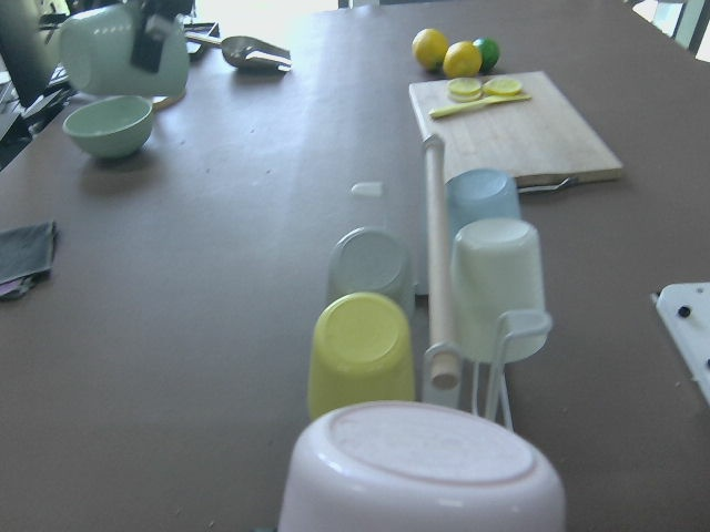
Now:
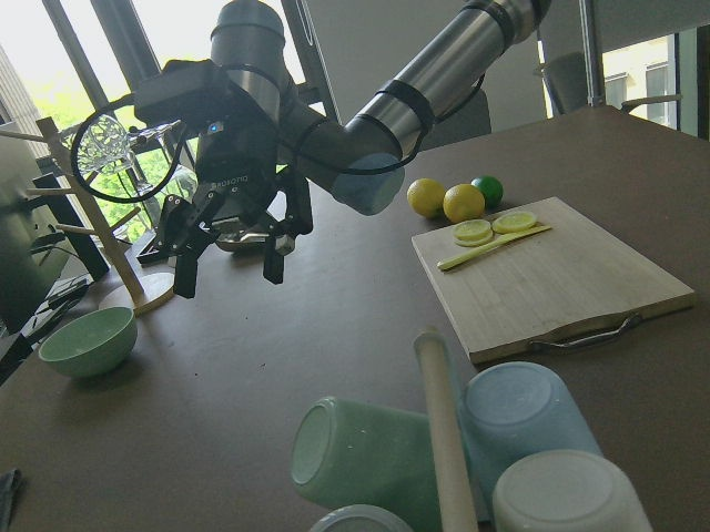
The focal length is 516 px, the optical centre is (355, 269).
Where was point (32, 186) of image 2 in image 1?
out of view
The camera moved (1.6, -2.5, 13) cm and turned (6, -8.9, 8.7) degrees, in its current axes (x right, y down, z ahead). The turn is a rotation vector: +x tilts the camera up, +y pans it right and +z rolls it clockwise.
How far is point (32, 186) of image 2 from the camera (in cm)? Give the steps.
Same point in image 1: out of view, so can't triangulate
Depth by eye ≈ 100.7 cm
